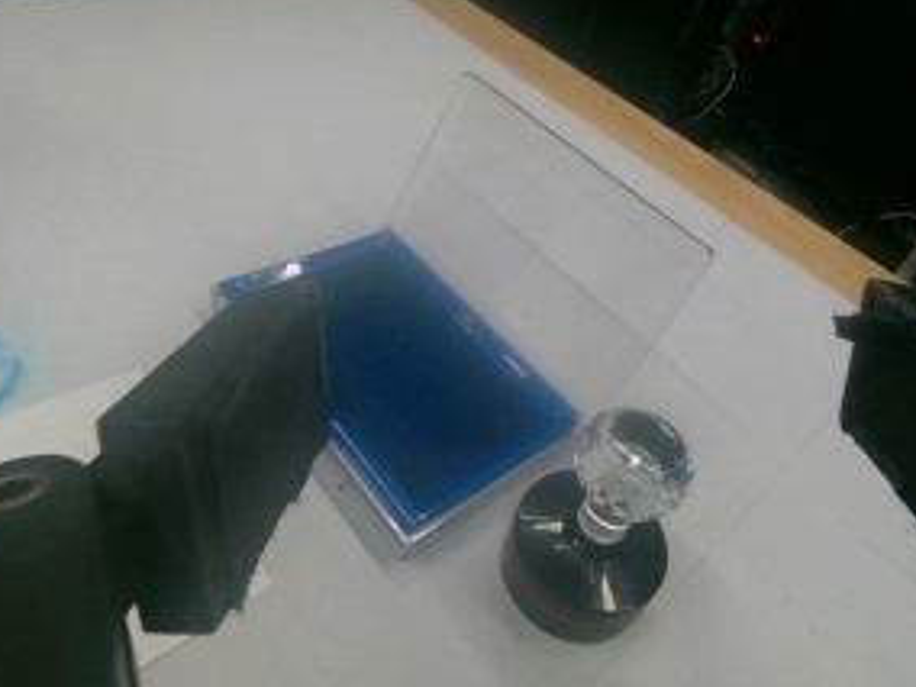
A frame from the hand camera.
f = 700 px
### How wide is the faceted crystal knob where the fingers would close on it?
3 cm.

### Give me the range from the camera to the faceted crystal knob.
19 cm.

